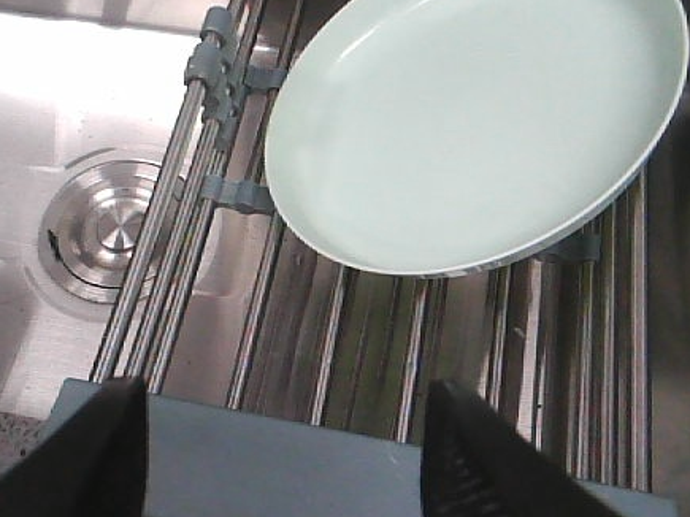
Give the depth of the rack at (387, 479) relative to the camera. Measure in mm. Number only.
235
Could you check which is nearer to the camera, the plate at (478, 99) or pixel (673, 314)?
pixel (673, 314)
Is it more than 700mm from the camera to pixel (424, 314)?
no
